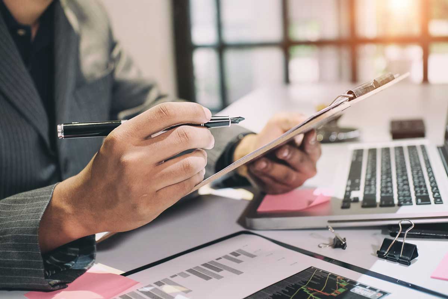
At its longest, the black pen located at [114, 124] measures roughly 15.8 cm.
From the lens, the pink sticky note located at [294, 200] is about 72.1 cm away.
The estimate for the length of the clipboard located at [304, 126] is 29.6 cm.
